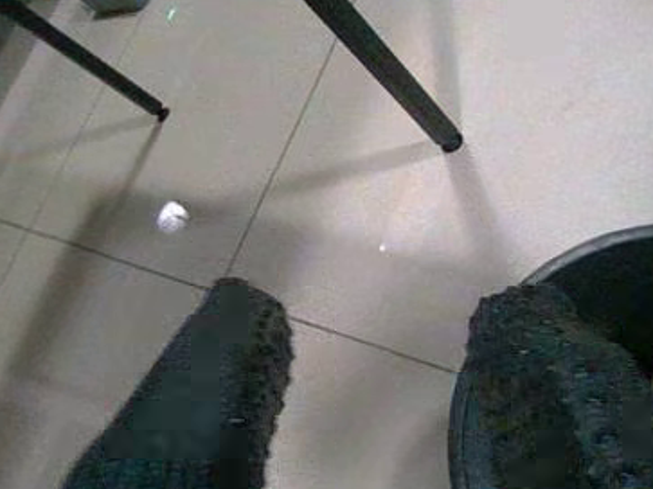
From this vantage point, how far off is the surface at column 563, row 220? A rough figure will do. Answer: 73 cm
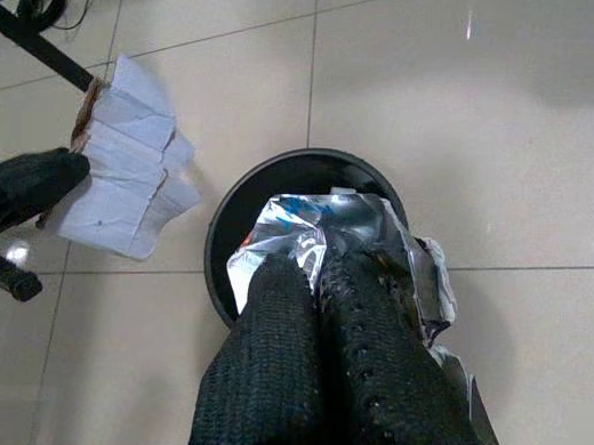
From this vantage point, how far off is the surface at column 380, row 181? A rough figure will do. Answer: 54 cm
